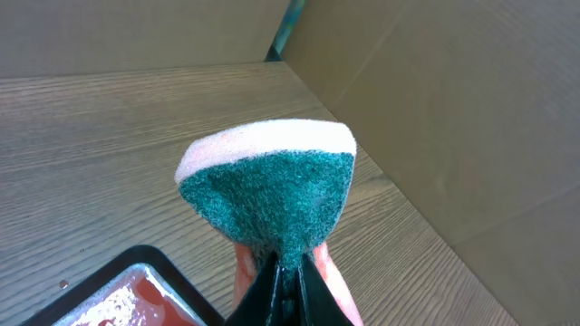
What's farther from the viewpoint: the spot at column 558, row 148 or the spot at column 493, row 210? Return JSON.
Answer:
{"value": "spot at column 493, row 210"}
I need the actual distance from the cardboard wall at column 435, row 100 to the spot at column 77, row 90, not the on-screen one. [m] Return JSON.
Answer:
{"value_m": 0.59}
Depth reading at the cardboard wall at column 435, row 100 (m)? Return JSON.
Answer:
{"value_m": 0.52}
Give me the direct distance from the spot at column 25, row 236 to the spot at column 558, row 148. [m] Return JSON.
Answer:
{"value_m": 0.68}
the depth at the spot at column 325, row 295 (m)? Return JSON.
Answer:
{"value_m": 0.07}
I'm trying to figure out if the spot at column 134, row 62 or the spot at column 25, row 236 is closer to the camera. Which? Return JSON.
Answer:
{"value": "spot at column 25, row 236"}
